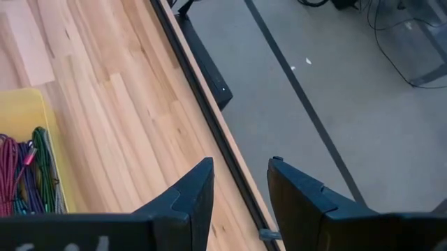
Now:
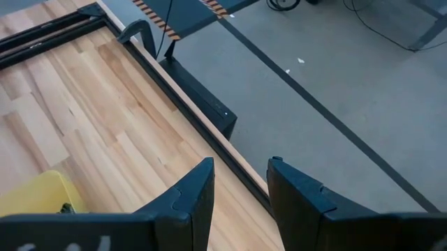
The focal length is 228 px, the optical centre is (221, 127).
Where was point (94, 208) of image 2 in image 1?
[70, 142]
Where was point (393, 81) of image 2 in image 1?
[385, 108]
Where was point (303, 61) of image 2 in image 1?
[310, 62]
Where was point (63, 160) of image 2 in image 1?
[47, 82]
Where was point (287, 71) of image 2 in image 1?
[292, 68]
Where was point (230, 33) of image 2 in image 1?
[249, 10]
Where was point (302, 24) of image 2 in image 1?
[321, 25]
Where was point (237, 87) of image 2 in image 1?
[239, 67]
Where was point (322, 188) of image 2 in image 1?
on the gripper
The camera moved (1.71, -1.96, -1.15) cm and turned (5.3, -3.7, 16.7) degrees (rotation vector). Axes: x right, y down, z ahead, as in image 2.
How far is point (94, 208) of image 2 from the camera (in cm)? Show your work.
Match in image 1: (70, 142)
Lens distortion: small
Without the rotation = (70, 142) rotated by (-5.3, 3.7, -16.7) degrees = (101, 202)
Parallax in x = 101 − 94 = 7 px, too small to triangulate
Depth ≈ 44.7 cm
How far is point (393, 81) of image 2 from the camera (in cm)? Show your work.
Match in image 1: (385, 108)
Lens distortion: small
Without the rotation = (385, 108) rotated by (-5.3, 3.7, -16.7) degrees = (396, 78)
Parallax in x = 396 − 393 = 3 px, too small to triangulate
Depth ≈ 180.3 cm
